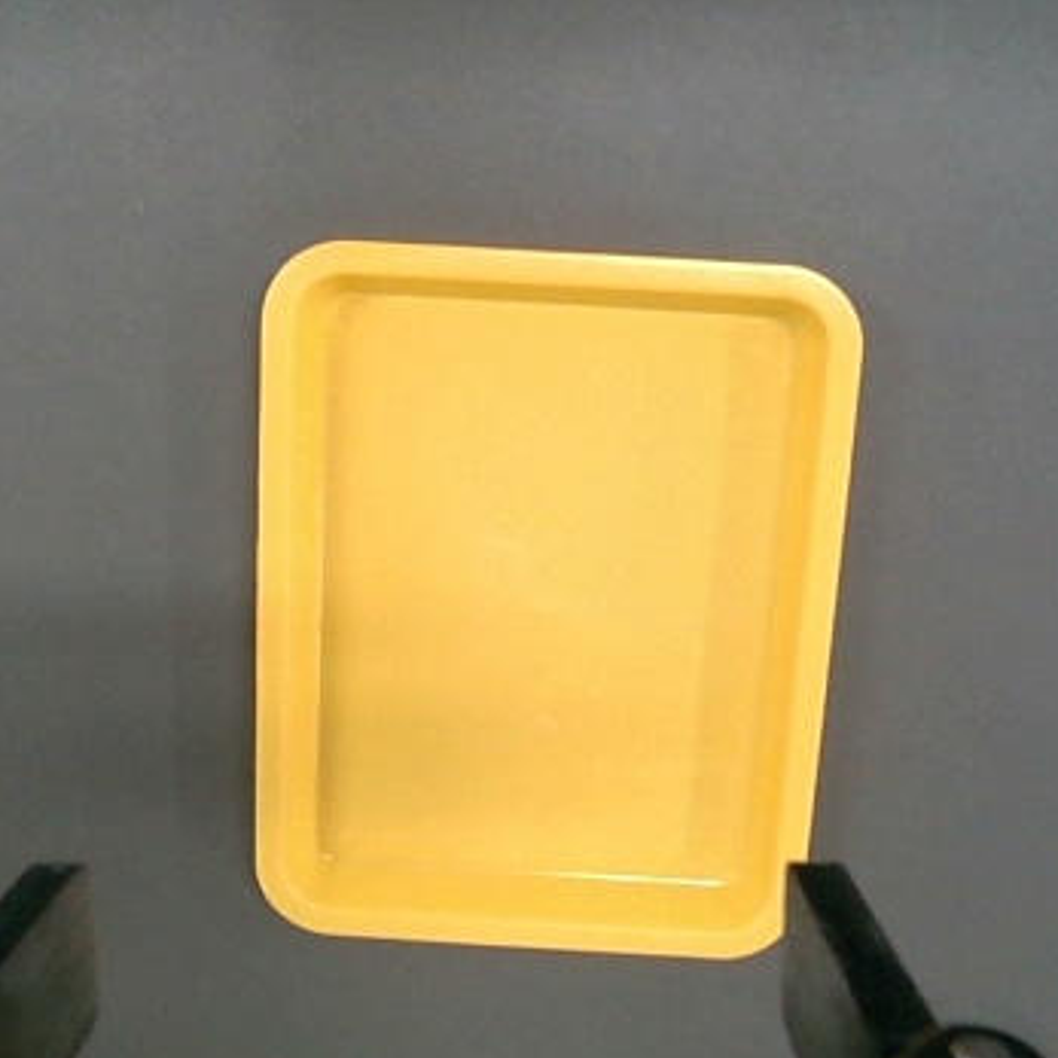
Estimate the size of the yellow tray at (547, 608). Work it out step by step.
Actual size ≈ 33.7 cm
Opposite edges: (526, 946), (566, 255)
Size in pixels = √((566 − 526)² + (946 − 255)²) = 692 px
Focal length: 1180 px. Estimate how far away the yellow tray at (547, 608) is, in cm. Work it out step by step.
Distance = focal length × actual size / size in pixels = 1180 × 33.7 / 692 = 57.5 cm
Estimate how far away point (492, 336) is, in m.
0.548
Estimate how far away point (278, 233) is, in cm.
54.4
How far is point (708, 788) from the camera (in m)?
0.587
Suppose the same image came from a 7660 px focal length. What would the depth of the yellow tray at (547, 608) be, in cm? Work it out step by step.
Distance = focal length × actual size / size in pixels = 7660 × 33.7 / 692 = 373.0 cm
